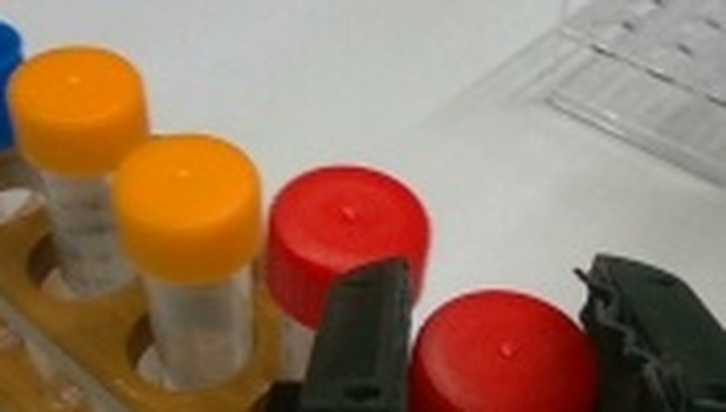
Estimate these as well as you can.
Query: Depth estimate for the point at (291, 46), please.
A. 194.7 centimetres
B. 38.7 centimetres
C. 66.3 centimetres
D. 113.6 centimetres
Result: B
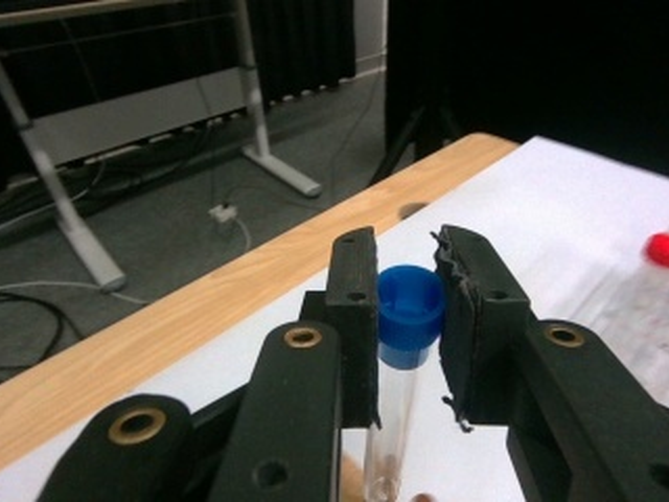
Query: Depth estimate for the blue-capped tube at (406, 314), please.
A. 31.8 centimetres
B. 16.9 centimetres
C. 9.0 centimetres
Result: C
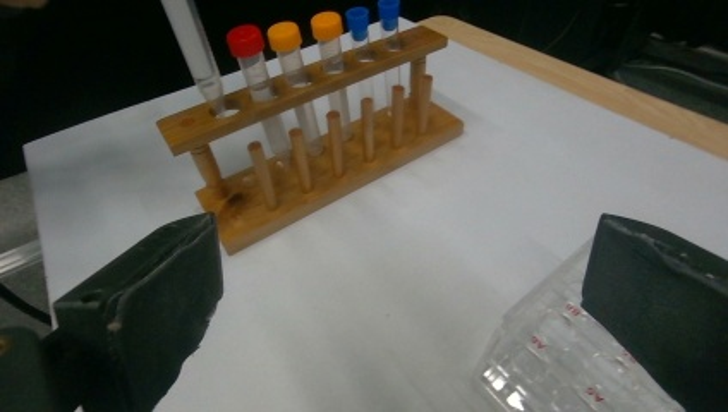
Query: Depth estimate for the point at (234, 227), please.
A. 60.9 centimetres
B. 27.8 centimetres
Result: B
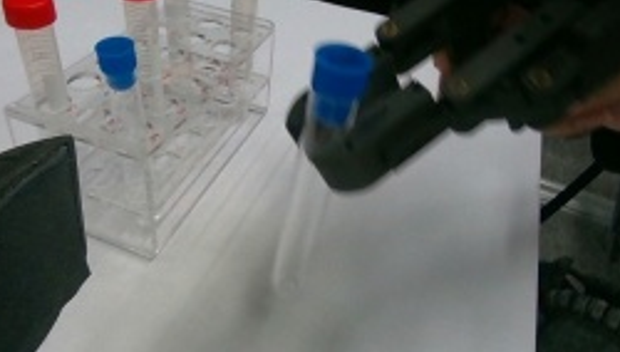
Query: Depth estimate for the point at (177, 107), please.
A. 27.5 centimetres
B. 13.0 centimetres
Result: A
